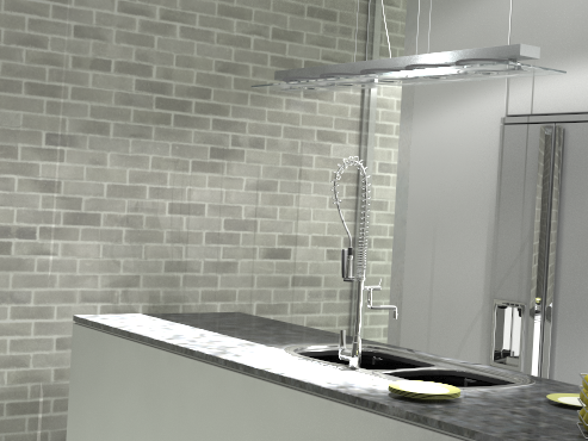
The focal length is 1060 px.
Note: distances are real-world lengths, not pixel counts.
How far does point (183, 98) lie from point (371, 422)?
3562 mm

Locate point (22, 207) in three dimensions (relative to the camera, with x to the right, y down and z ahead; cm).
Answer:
(-148, -7, 573)

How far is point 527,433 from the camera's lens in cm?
278

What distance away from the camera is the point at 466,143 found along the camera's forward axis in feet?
17.9

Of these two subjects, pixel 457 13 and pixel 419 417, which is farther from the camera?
pixel 457 13

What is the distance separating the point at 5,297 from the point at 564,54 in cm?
315

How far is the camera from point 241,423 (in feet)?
12.0

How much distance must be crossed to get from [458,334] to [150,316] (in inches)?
63.8

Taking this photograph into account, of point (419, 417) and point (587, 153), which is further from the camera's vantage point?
point (587, 153)

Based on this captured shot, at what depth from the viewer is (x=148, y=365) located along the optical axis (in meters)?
4.18

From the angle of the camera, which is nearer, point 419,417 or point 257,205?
point 419,417

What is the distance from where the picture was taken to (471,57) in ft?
12.2

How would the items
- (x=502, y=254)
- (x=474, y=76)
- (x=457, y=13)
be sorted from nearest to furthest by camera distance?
(x=474, y=76)
(x=502, y=254)
(x=457, y=13)

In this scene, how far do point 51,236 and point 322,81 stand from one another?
2.24 metres

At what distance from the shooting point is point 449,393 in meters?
3.13

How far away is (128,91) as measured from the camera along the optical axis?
6075 mm

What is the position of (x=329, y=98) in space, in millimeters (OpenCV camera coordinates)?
(235, -806, 6962)

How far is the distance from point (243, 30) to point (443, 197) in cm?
179

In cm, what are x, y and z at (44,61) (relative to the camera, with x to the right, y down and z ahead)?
(-137, -87, 576)

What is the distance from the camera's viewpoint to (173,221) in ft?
20.7

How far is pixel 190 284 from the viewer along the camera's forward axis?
6.39 m

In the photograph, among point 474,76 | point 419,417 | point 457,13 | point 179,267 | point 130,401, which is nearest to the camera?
point 419,417

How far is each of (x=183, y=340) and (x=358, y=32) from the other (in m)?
3.52
